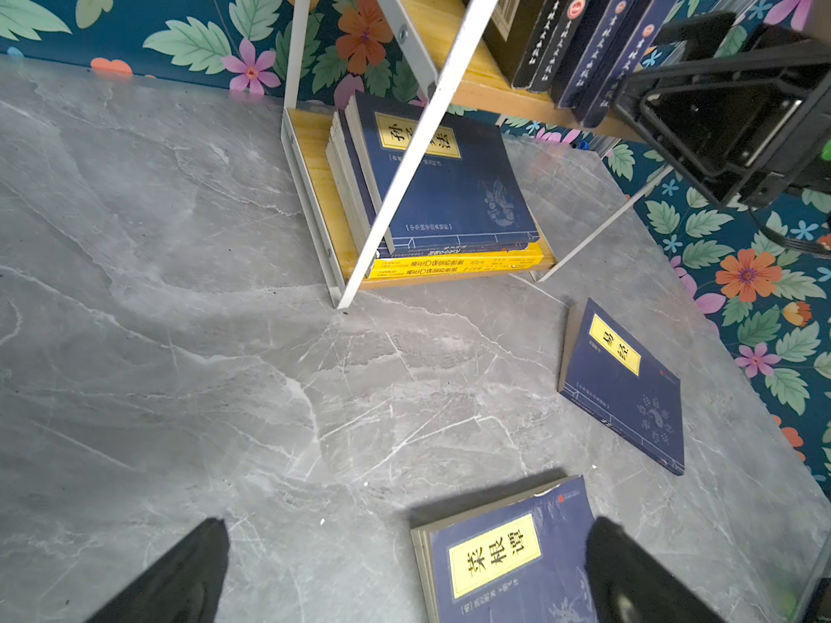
Prompt: Grasp planning: width of the yellow label at (501, 550) (cm)? Leave out the unit.
Response: 3.4

Prompt: How far does the yellow label at (501, 550) lie from the point of view of this shot (cm)? Leave out the unit.
Response: 29.3

Prompt: need distance the yellow label at (501, 550) to the top navy book at (461, 202)
Measure in cm. Leave out the unit.
Response: 28.0

Prompt: What is the depth value of the top navy book at (461, 202) (cm)? Leave out the unit.
Response: 33.7

